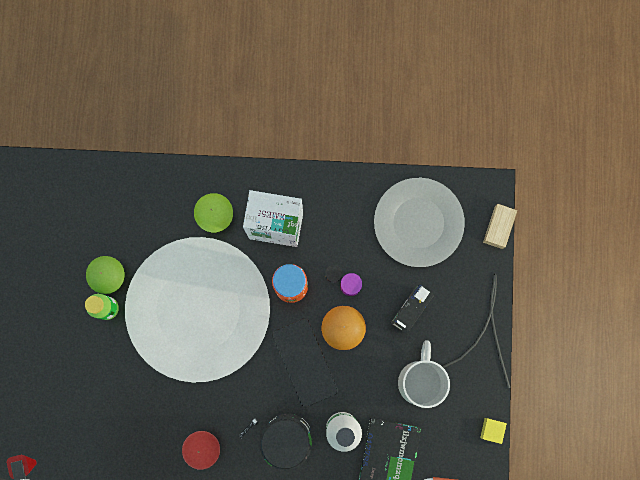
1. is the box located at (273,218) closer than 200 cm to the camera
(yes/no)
yes
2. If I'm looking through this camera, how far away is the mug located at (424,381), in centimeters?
182 cm
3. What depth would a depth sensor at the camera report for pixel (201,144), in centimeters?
257 cm
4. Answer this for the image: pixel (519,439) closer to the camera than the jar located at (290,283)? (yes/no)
no
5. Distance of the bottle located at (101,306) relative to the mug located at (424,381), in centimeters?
60 cm
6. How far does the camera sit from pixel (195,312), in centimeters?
183 cm
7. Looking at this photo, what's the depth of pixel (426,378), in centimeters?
182 cm
